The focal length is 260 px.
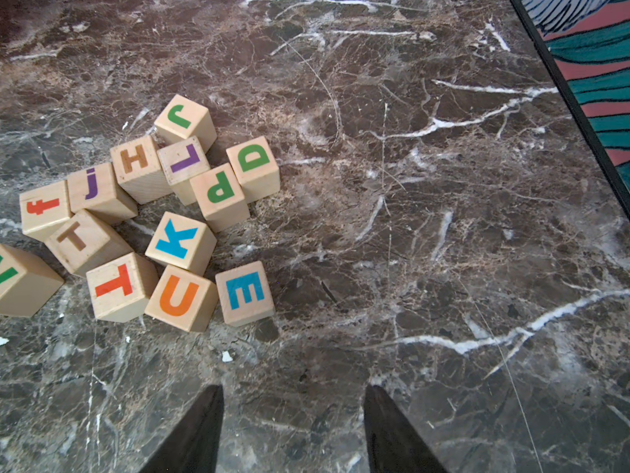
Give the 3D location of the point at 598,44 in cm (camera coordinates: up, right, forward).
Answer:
(19.2, 30.2, 31.7)

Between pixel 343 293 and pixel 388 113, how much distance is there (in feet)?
0.523

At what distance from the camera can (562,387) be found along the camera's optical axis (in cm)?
18.7

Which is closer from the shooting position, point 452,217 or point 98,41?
point 452,217

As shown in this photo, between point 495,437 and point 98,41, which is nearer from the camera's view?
point 495,437

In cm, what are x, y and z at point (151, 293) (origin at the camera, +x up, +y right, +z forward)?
(-3.4, -10.4, 15.8)

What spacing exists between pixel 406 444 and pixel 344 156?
7.74 inches

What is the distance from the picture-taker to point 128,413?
0.498 ft

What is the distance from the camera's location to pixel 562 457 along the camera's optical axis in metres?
0.173

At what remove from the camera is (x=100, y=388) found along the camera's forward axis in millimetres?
154

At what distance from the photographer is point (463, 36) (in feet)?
0.956

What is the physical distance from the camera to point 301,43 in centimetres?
26.9

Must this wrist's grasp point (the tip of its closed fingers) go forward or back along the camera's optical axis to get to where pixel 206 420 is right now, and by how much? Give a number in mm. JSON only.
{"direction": "back", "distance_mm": 23}

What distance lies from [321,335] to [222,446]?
0.086 meters

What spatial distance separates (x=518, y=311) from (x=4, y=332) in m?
0.354

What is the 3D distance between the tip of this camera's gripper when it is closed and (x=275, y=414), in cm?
8.6

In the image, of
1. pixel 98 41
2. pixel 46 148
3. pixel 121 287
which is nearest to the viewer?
pixel 121 287

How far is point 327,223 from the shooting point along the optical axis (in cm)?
20.7

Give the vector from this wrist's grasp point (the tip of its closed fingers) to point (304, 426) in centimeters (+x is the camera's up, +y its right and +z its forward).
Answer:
(-5.7, 0.1, 6.8)

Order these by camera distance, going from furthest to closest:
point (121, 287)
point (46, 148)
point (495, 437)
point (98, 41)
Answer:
point (98, 41) → point (46, 148) → point (495, 437) → point (121, 287)

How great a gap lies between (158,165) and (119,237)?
57 mm

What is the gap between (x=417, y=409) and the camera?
17.2 cm

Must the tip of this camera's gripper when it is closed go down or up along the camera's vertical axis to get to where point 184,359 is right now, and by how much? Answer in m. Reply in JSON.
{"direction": "down", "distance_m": 0.023}

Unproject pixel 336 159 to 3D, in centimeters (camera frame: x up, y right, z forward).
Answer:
(6.1, 1.7, 22.8)

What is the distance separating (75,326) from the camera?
164 millimetres

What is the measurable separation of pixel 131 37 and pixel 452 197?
0.333 m

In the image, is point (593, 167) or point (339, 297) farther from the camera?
point (593, 167)
